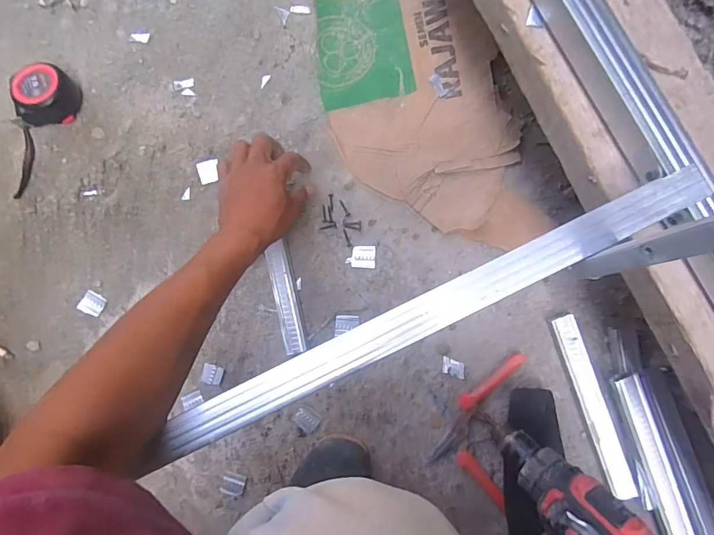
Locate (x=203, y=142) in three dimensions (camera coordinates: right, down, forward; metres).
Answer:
(-0.204, -0.166, 0.577)

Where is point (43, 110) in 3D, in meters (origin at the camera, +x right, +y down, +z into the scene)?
(-0.400, -0.201, 0.555)

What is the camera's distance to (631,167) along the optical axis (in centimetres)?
35.5

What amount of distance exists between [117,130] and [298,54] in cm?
26.5

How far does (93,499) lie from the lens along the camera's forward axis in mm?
212

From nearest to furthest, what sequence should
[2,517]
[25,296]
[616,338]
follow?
[2,517] < [616,338] < [25,296]

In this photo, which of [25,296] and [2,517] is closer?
[2,517]

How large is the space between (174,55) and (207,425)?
508mm

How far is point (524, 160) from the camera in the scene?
536mm

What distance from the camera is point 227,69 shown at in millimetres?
585

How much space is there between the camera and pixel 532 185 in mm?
538

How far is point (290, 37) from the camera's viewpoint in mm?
581

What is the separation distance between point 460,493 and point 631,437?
0.682 feet

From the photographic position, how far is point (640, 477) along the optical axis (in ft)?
1.632

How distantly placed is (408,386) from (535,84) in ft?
1.181

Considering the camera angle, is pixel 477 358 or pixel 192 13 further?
pixel 192 13

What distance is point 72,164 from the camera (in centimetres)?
57.6

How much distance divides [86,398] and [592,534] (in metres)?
0.380

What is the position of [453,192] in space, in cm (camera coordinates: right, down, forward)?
(12.0, -9.3, 54.1)

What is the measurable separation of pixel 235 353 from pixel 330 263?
0.551 ft

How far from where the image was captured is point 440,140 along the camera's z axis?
21.43 inches

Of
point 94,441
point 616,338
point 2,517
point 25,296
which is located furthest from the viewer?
point 25,296
